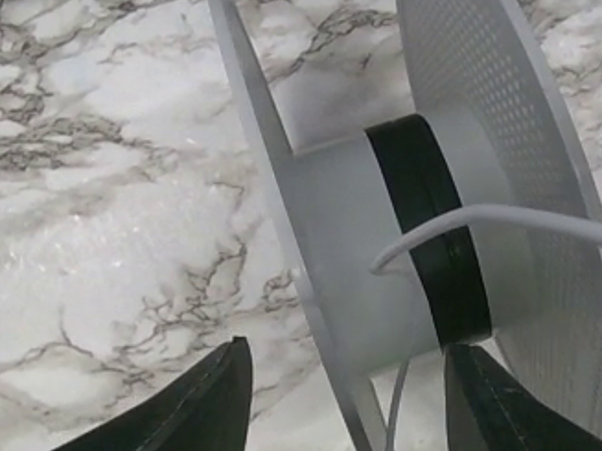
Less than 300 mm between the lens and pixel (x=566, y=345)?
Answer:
yes
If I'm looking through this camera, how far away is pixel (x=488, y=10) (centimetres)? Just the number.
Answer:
16.9
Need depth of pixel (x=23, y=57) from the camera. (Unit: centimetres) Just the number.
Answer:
35.2
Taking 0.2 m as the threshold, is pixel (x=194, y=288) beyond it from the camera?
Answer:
yes
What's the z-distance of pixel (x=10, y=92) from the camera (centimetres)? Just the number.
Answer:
35.3
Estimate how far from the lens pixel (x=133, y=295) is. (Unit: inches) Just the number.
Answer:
13.9
